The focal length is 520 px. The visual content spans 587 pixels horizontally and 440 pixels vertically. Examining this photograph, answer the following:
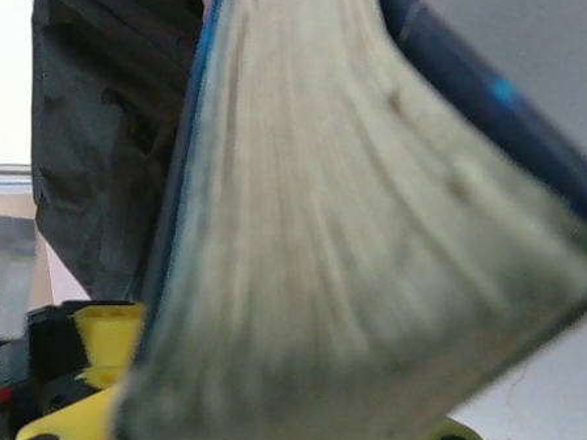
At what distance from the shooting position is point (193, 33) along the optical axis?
341mm

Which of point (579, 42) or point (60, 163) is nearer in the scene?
point (579, 42)

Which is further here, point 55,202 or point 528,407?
point 55,202

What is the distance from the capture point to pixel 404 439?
6.6 cm

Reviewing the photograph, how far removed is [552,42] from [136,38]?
250mm

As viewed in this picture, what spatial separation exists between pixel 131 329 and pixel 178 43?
188 millimetres

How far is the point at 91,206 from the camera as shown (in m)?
0.393

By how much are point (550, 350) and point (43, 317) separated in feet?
0.741

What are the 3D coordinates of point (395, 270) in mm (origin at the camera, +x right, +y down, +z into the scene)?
(14, 7, 72)

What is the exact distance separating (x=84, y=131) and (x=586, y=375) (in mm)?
340

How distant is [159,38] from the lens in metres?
0.335

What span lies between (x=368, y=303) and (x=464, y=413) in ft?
0.672

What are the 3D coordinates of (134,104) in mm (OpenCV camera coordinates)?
(-111, -81, 345)

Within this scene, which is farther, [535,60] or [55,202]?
[55,202]

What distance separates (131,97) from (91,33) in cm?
6.1

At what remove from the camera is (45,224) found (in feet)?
1.444

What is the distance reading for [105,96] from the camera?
0.351m

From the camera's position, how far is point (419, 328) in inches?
2.80

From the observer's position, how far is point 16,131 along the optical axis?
0.751 metres

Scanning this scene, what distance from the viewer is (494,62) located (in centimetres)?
22.8

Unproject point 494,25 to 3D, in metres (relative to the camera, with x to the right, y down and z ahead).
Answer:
(0.087, -0.085, 0.227)
